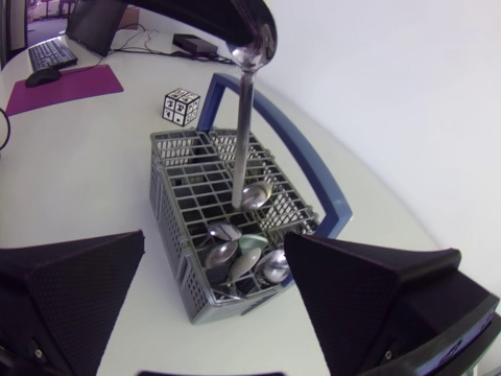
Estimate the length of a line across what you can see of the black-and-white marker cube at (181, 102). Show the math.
Physical size ≈ 8.3 cm
Endpoints: (174, 124), (186, 90)
Size in pixels = √((186 − 174)² + (124 − 90)²) = 36 px
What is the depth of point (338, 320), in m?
0.061
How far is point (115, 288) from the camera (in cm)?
7.7
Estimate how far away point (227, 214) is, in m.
0.223
